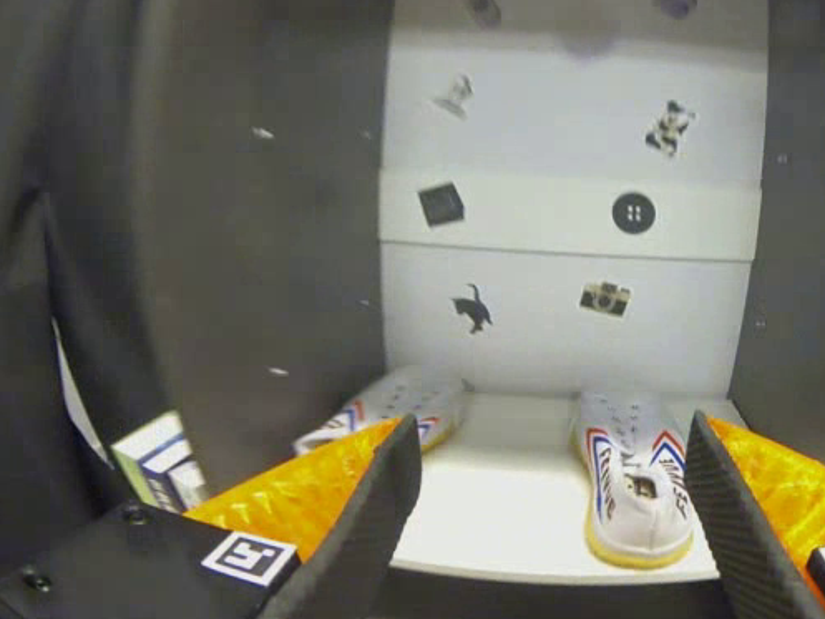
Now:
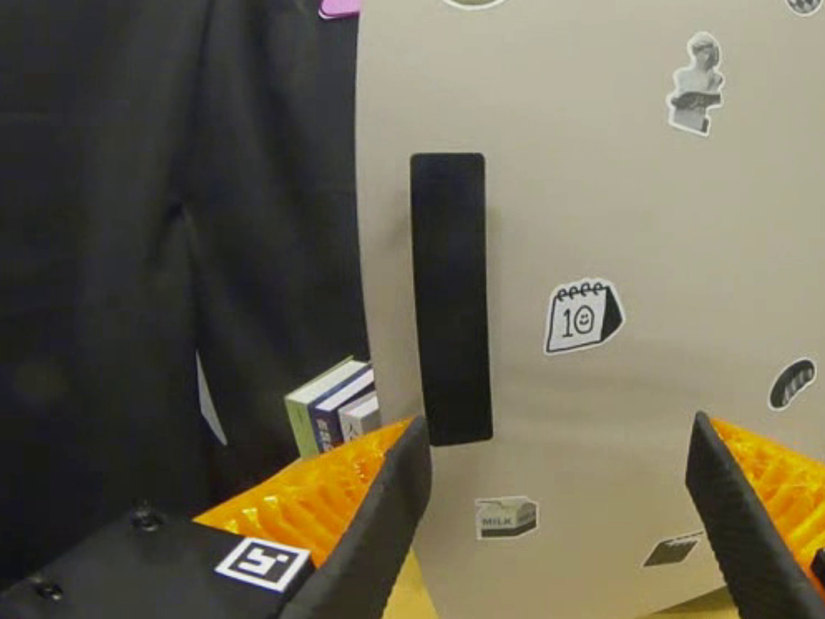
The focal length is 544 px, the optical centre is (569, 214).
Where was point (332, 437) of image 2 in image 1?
[167, 502]
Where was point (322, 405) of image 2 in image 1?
[149, 466]
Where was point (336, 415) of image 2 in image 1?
[163, 480]
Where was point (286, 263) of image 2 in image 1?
[132, 270]
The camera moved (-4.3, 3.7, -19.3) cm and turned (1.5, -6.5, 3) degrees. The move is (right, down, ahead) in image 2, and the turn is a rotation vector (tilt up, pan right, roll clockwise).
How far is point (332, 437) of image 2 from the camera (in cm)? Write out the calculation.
Same point in image 1: (167, 502)
Lens distortion: too large to triangulate
Depth: about 56.6 cm
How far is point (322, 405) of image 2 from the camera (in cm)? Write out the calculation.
Same point in image 1: (149, 466)
Lens distortion: too large to triangulate
Depth: about 56.4 cm
